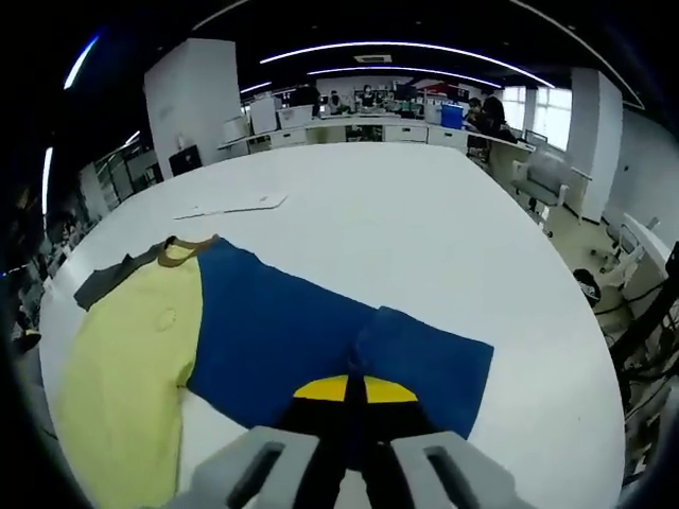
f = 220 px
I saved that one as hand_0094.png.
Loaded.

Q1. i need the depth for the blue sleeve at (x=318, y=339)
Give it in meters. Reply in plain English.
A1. Close to 0.161 m.

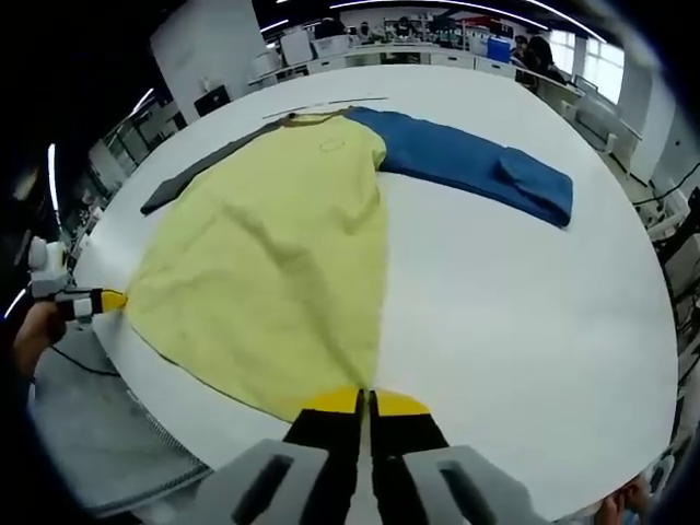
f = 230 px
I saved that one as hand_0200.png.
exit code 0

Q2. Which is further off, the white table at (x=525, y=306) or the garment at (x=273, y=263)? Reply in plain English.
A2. It's the garment.

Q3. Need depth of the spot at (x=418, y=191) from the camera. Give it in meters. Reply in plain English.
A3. The camera is 0.189 m from the spot at (x=418, y=191).

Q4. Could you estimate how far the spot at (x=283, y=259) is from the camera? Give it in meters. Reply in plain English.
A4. Its depth is about 0.166 m.

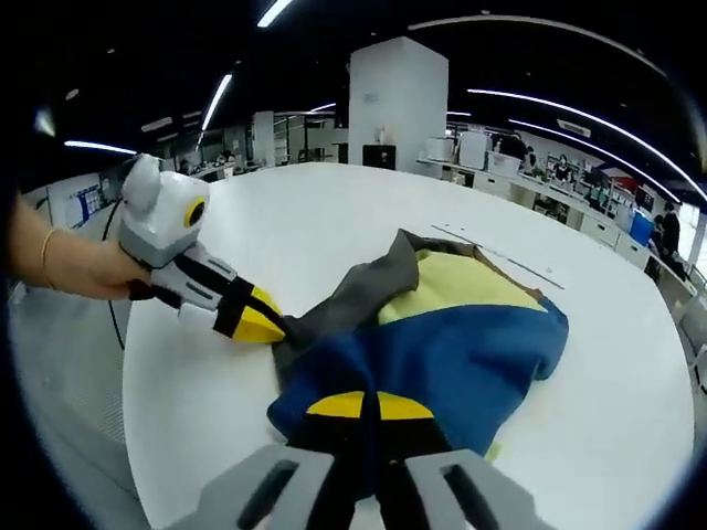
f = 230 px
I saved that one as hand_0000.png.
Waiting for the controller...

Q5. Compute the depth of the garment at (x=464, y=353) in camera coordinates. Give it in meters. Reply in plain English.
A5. The garment at (x=464, y=353) sits about 0.143 m away.

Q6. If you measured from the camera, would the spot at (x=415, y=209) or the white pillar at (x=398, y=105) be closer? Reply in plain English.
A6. Pretty sure it's the spot at (x=415, y=209).

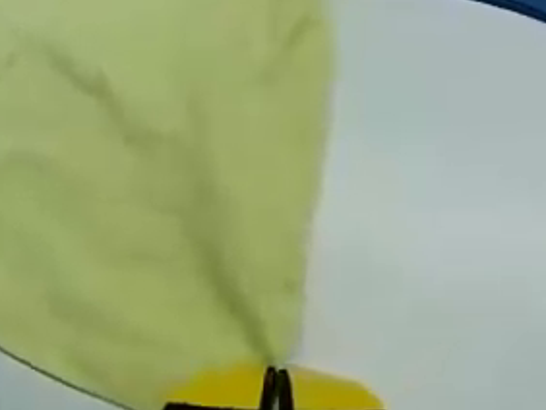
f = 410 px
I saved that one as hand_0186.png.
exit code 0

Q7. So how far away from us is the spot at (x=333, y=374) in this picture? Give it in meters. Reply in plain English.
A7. The depth is 0.124 m.

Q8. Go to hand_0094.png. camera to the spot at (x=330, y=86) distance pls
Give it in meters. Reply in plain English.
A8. Around 4.227 m.

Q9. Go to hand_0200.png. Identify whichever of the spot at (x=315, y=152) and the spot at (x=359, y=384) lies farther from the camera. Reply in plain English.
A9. The spot at (x=315, y=152) sits farther back.

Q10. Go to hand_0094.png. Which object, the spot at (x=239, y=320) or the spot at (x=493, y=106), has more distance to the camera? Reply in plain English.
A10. The spot at (x=493, y=106) is deeper.

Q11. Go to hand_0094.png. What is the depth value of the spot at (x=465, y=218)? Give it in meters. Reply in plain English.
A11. The camera is 0.299 m from the spot at (x=465, y=218).

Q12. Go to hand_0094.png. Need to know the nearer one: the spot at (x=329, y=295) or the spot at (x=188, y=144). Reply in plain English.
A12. The spot at (x=329, y=295) is closest.

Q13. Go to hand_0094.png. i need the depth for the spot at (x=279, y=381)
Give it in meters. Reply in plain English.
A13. 0.136 m from the camera.

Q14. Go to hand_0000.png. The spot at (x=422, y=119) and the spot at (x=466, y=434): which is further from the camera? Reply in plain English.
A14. Farther: the spot at (x=422, y=119)

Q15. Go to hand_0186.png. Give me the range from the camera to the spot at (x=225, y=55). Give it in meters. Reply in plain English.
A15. The camera is 0.179 m from the spot at (x=225, y=55).

